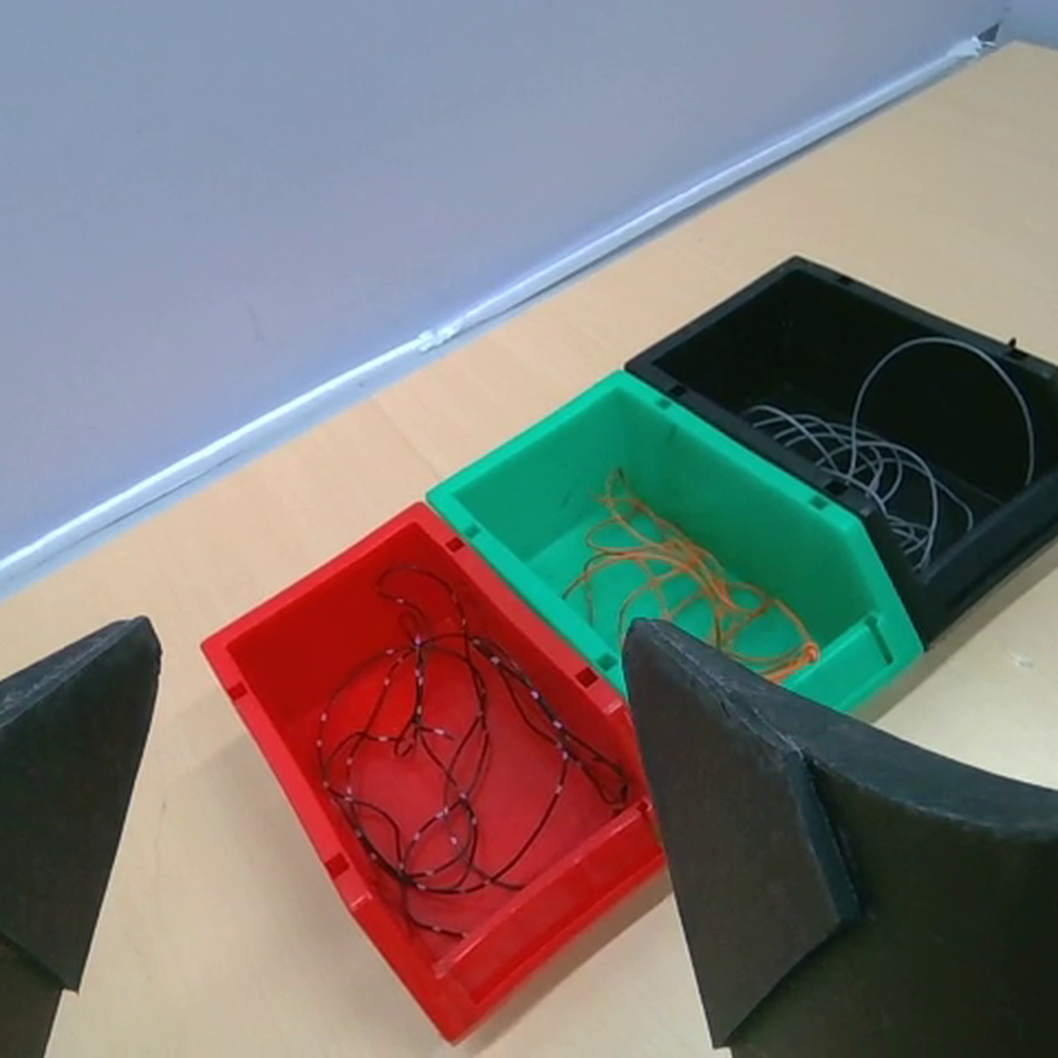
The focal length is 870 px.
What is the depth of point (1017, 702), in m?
0.35
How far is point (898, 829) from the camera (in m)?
0.07
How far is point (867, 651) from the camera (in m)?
0.34
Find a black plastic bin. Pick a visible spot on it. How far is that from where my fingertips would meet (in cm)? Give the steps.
Where the fingertips would meet: pixel (388, 635), depth ≈ 14.9 cm
Black plastic bin: pixel (796, 342), depth ≈ 46.7 cm
Ahead = object depth - fingertip depth = 46.7 - 14.9 = 31.8 cm
Right of the fingertips ≈ 20.9 cm
Down from the fingertips ≈ -12.4 cm
Distance = √(ahead² + right² + down²) = √(31.8² + 20.9² + (-12.4)²) = 40.0 cm
